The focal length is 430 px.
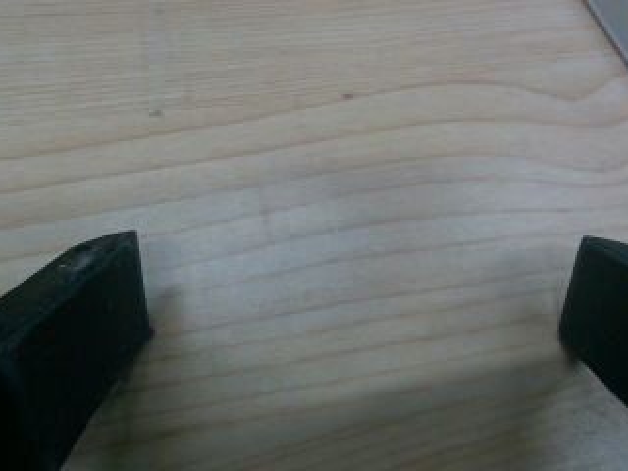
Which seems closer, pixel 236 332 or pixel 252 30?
pixel 236 332

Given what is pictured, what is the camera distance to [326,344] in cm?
9.5

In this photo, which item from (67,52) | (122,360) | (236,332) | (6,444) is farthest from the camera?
(67,52)

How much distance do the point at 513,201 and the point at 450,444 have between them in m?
0.061

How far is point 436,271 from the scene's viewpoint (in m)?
0.102

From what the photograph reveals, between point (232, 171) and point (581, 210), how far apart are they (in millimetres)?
91

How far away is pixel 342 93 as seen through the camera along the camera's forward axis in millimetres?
124

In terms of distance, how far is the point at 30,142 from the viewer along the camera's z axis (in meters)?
0.117

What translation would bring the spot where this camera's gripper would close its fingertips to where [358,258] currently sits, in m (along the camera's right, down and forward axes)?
(0.001, -0.002, -0.010)

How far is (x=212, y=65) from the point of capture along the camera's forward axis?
0.129 metres

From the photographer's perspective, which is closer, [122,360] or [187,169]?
[122,360]

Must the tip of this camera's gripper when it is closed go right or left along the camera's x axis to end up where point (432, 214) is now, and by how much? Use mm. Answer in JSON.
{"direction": "right", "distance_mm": 20}

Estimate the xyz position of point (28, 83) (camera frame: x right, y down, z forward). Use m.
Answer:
(-0.085, -0.045, 0.126)

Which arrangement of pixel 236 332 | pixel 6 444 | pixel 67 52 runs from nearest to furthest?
1. pixel 6 444
2. pixel 236 332
3. pixel 67 52

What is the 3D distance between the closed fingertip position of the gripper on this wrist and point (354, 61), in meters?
0.063

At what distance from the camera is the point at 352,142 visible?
117 millimetres

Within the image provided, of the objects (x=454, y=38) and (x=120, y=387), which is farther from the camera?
(x=454, y=38)

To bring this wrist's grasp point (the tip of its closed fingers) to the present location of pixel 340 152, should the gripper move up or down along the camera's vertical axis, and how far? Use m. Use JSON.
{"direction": "up", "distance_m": 0.030}

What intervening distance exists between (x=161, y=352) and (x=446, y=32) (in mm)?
125

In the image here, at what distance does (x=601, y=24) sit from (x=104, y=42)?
16.0cm

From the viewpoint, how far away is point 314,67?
128mm

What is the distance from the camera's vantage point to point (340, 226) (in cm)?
10.7

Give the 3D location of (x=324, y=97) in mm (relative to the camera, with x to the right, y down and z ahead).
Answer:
(3, -40, 124)

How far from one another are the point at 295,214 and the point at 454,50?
0.076m

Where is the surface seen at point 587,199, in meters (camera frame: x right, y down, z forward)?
(0.071, -0.009, 0.110)

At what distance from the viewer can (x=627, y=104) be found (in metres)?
0.123
